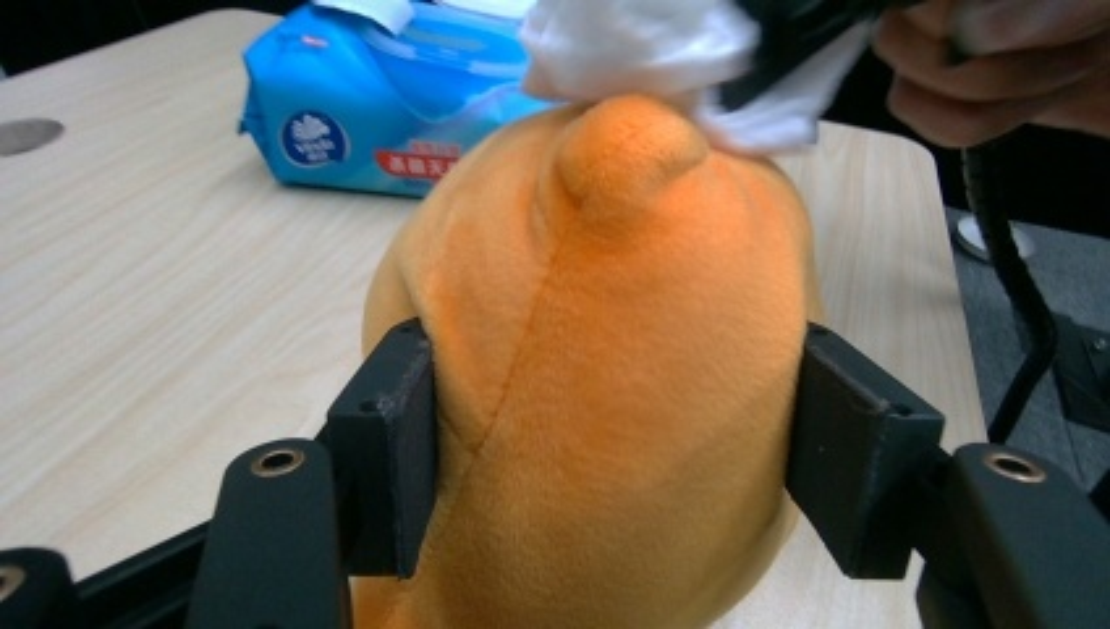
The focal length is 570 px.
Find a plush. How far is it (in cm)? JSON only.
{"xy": [598, 260], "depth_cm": 7.5}
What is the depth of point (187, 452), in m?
0.187
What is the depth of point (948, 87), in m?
0.152
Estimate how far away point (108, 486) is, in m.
0.177
